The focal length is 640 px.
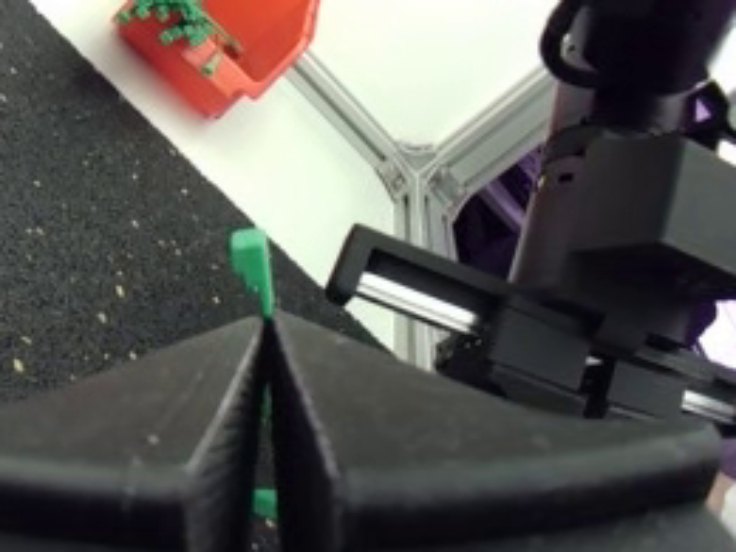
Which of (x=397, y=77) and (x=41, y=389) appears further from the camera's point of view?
(x=397, y=77)

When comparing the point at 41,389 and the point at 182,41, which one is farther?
the point at 182,41

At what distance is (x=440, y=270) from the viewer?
0.19m

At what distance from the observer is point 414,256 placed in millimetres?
186

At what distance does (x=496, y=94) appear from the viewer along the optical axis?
84.4cm

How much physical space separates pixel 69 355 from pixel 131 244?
0.10 metres

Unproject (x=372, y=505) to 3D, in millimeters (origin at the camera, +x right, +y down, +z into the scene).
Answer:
(1, 15, 41)

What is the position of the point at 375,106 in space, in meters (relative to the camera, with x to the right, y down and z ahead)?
(0.012, -0.230, 0.856)

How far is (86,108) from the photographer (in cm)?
39.9

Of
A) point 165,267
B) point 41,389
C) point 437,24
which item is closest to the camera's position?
point 41,389

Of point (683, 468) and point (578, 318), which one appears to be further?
point (578, 318)

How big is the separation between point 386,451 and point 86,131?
0.40m

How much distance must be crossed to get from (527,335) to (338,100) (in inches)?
26.94

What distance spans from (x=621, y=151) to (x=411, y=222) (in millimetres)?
637

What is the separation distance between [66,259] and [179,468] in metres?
0.32

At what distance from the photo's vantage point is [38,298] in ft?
0.96

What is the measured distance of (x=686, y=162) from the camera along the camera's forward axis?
13.4cm

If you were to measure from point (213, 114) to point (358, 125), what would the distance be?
1.013ft

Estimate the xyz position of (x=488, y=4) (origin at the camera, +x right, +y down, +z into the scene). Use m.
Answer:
(0.165, -0.343, 0.770)

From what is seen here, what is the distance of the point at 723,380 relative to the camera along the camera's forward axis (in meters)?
0.20

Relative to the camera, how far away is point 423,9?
77.7cm

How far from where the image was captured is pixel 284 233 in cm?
56.2

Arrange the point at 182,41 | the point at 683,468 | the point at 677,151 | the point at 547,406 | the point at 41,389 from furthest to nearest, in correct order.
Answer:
the point at 182,41 → the point at 41,389 → the point at 547,406 → the point at 677,151 → the point at 683,468
